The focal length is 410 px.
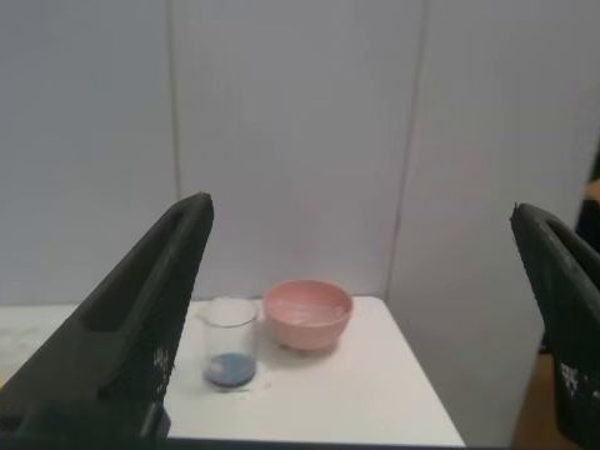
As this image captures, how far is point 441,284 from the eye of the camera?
0.83m

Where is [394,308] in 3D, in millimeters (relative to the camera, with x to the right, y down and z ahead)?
(200, 175, 842)

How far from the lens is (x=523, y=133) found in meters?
0.73

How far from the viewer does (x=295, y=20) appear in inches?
25.20

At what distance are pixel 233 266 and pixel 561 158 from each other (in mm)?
674

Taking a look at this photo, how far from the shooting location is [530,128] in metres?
0.73

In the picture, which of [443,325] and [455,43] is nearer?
[455,43]

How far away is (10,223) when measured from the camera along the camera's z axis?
70.1 cm

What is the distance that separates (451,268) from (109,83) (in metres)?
0.71

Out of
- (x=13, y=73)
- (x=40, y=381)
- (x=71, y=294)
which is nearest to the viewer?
(x=40, y=381)

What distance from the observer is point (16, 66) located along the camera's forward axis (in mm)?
628

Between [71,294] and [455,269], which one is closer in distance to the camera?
[71,294]

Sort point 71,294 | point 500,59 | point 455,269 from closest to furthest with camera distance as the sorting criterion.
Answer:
point 500,59 < point 71,294 < point 455,269

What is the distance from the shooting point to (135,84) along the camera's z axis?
65.2 centimetres

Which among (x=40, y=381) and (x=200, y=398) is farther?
(x=200, y=398)

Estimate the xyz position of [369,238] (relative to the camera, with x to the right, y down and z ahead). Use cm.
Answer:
(13.6, 2.6, 78.1)

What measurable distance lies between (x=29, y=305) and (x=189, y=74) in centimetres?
50.0

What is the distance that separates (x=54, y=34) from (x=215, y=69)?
23.2 centimetres

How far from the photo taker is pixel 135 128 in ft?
2.21

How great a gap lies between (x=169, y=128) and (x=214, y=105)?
82mm

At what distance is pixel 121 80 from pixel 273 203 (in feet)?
1.00

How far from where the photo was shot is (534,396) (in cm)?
104.6

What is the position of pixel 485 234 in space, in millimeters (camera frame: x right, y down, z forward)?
(380, 19, 804)
